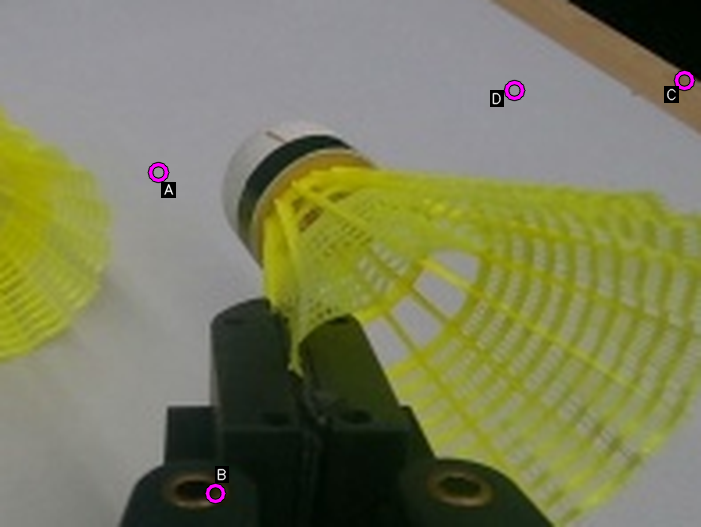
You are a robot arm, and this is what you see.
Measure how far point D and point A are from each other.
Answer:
182 millimeters
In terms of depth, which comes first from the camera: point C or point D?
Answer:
Point D
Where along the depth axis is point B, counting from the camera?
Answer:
70 millimeters
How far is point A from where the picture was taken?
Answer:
267 millimeters
